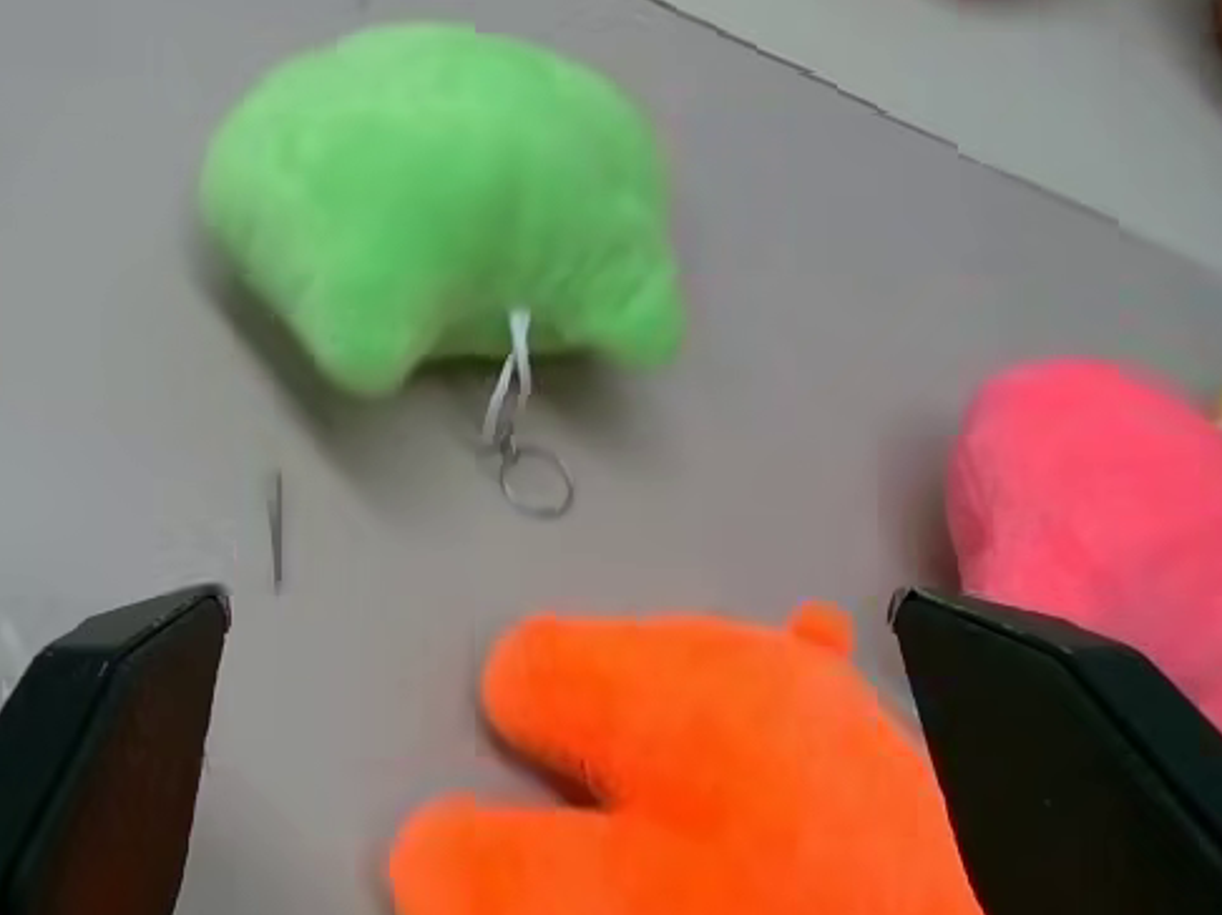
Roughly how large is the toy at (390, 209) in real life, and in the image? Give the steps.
Physical size: about 9.8 cm
Opposite edges: (209, 228), (662, 181)
Apparent size = sqrt((662 - 209)^2 + (228 - 181)^2) = 455 px
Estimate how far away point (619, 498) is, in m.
0.222
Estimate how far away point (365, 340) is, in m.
0.187
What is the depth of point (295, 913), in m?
0.160
